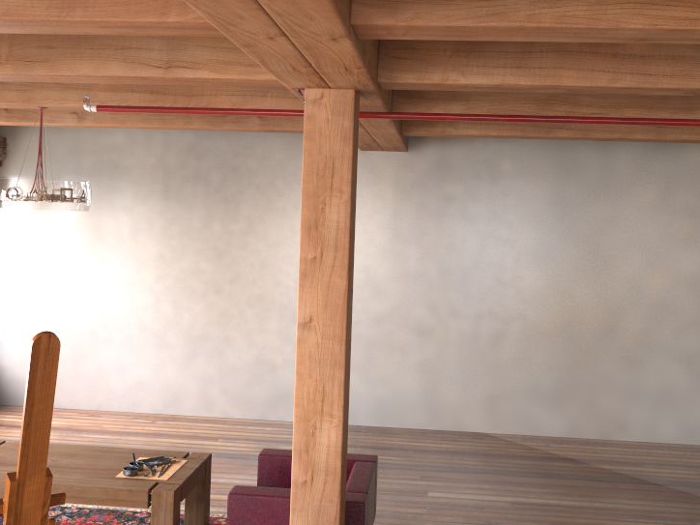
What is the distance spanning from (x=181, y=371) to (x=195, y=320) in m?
0.61

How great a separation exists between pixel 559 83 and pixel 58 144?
22.7 ft

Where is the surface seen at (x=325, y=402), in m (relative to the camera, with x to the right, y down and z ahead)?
(-0.14, 0.80, 4.99)

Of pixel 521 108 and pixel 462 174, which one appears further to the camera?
pixel 462 174

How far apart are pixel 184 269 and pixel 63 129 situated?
7.11ft

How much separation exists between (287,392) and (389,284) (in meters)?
1.68

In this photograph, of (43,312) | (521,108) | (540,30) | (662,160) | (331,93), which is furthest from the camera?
(43,312)

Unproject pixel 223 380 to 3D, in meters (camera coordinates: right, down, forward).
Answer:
(-1.44, 1.34, 9.87)

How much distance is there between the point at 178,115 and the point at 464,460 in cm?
431

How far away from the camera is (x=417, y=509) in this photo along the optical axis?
7.04m

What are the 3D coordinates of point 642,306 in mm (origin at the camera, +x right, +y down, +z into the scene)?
(3185, 483, 9326)

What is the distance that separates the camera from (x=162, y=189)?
9.83 meters

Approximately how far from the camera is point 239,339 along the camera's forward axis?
9.83 meters

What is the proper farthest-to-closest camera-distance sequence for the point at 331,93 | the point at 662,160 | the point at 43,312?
1. the point at 43,312
2. the point at 662,160
3. the point at 331,93

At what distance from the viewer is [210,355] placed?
9.87m

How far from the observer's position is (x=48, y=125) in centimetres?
827

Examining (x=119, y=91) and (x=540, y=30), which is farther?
(x=119, y=91)

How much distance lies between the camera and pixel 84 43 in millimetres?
5033

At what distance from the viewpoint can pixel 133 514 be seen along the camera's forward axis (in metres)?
6.65

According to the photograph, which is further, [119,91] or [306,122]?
[119,91]

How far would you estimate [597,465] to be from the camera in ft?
27.7

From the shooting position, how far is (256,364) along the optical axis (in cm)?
982

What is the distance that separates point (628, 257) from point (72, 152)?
640 centimetres
